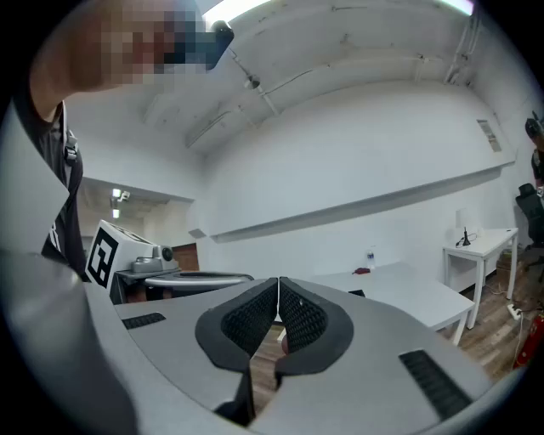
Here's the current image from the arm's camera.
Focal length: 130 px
Tell me how far into the scene the spot at pixel (228, 150) sits, measured from the camera. Answer in cm. Leave out the unit.
180

Tell me how far into the scene the spot at pixel (268, 251) sits, measured from the camera. Answer in cm. Leave out the unit.
150

Tell me how far into the scene the spot at pixel (297, 182) sits, measured from the camera. Answer in cm. Leave out the unit.
125

Tell me how far into the scene the spot at pixel (274, 182) sits, measured from the camera. Answer in cm. Leave out the unit.
137

Tell me how far into the scene the spot at pixel (302, 122) sits, measured from the camera. Answer in cm. Leave out the unit.
128

